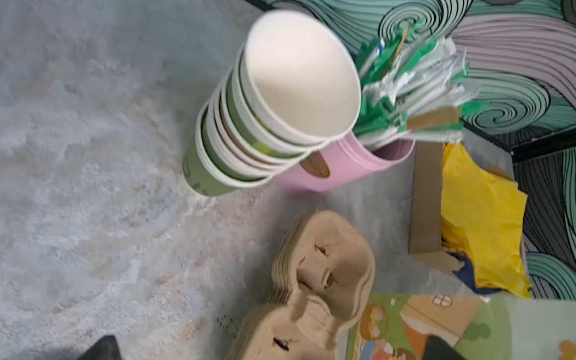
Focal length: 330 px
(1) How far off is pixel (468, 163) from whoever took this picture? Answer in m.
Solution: About 0.615 metres from the camera.
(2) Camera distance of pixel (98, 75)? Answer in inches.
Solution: 13.9 inches.
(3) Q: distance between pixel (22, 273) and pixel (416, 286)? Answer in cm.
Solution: About 50.5 centimetres, straight-line.
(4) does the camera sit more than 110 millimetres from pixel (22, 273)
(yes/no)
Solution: Yes
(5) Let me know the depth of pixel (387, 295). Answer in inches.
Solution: I'd say 16.4 inches.
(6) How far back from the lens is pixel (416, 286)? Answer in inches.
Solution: Depth: 20.9 inches.
